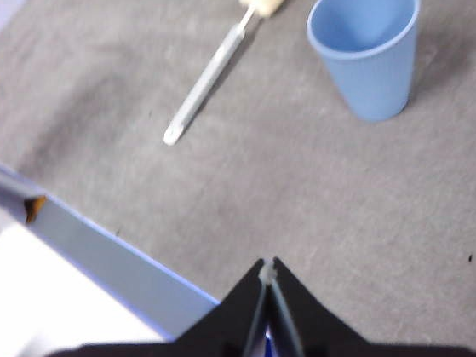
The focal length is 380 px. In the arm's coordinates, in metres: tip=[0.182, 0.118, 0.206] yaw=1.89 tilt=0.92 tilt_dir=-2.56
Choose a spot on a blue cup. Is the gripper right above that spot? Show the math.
Blue cup: at (361, 31)
Spot straight below the gripper: (349, 347)
Gap right in the picture ≈ 0.046 m
Gap up in the picture ≈ 0.244 m
Picture right, in the arm's axes = (cos(yaw), sin(yaw)) = (cos(1.89), sin(1.89)) = (-0.314, 0.949)
Picture up, in the arm's axes = (-sin(yaw), cos(yaw)) = (-0.949, -0.314)
Move = gap right × picture right + gap up × picture up = 0.046 × (-0.314, 0.949) + 0.244 × (-0.949, -0.314) = (-0.246, -0.033) m
Goal = tip + move = (0.182, 0.118) + (-0.246, -0.033) = (-0.064, 0.085) m
Distance to move = √((-0.246)² + (-0.033)²) = 0.248 m
Lined up (within 0.02 m)? 0.248 ≥ 0.02, so no
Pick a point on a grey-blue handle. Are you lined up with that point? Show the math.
Grey-blue handle: at (192, 101)
Spot straight below the gripper: (349, 347)
Gap right in the picture ≈ -0.155 m
Gap up in the picture ≈ 0.274 m
Picture right, in the arm's axes = (cos(yaw), sin(yaw)) = (cos(1.89), sin(1.89)) = (-0.314, 0.949)
Picture up, in the arm's axes = (-sin(yaw), cos(yaw)) = (-0.949, -0.314)
Move = gap right × picture right + gap up × picture up = -0.155 × (-0.314, 0.949) + 0.274 × (-0.949, -0.314) = (-0.211, -0.233) m
Goal = tip + move = (0.182, 0.118) + (-0.211, -0.233) = (-0.029, -0.115) m
Distance to move = √((-0.211)² + (-0.233)²) = 0.314 m
Lined up (within 0.02 m)? 0.314 ≥ 0.02, so no
